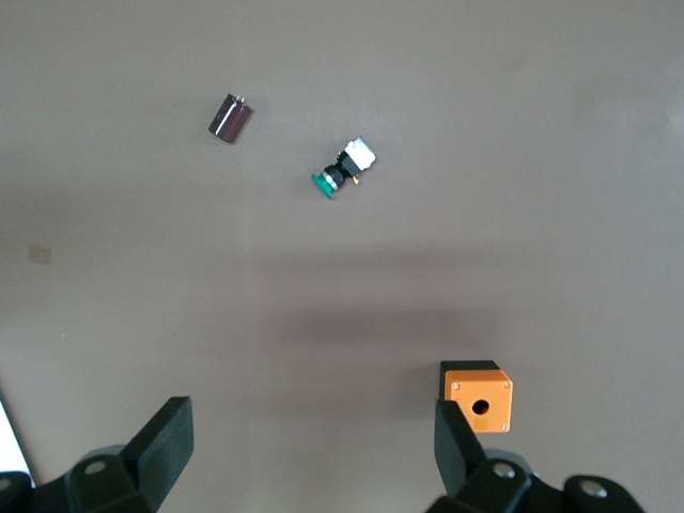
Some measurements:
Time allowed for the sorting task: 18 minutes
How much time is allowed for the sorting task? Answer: The sorting task is allowed 18 minutes.
What's the distance between the orange box @ (479, 397) and the spot at (487, 290) (cm)? Answer: ~13.9 centimeters
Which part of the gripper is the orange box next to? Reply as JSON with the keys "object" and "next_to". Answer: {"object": "orange box", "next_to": "right gripper finger"}
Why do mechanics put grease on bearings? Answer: Grease reduces friction and wear so the bearing turns smoothly.
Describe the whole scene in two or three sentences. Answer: A plain grey-beige surface is seen from above, with black gripper fingers reaching in from the bottom edge. A small dark maroon cylinder and a part with a green cap, a black middle and a white end lie in the upper half. An orange and black box with a round hole sits at the lower right.
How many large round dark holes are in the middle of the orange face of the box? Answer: One
